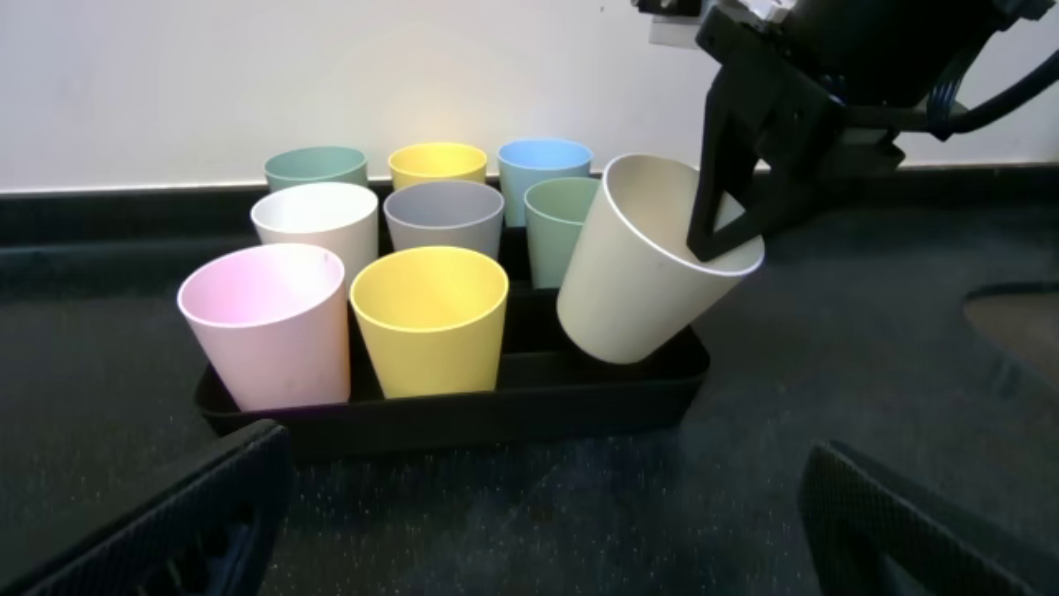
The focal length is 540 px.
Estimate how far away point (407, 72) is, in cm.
44.8
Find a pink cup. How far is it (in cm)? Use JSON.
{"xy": [263, 323], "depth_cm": 23.3}
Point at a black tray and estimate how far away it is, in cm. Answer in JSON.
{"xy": [495, 413], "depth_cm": 27.8}
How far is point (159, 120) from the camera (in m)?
0.450
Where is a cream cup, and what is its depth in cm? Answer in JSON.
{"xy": [637, 264], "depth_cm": 22.2}
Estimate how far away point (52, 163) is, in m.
0.459
